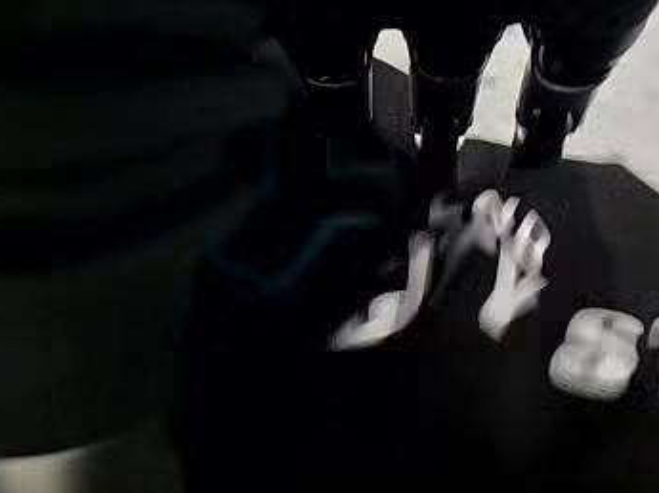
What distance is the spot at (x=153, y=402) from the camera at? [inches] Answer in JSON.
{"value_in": 3.7}

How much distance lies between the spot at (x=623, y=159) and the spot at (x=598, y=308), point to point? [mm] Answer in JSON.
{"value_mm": 105}

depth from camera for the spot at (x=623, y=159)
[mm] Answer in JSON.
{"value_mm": 206}

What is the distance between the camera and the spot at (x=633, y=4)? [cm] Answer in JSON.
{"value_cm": 8.5}

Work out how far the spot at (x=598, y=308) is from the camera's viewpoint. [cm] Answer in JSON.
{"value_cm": 12.1}

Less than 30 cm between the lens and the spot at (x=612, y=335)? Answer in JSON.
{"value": true}

